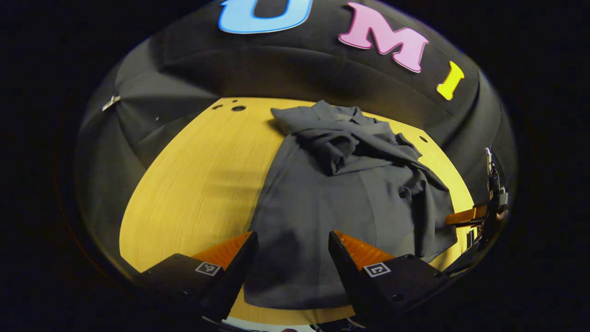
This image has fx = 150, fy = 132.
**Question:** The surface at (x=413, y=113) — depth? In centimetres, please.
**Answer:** Around 48.1 cm.

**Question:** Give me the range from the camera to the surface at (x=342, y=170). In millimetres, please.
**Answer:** About 266 mm.

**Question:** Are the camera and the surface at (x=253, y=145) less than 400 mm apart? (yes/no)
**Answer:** Yes

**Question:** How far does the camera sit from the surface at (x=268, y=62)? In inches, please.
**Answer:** Depth: 14.3 in.

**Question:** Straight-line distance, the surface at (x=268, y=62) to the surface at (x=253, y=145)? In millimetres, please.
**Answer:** That's roughly 352 mm.

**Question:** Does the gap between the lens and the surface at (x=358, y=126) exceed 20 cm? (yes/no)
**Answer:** Yes

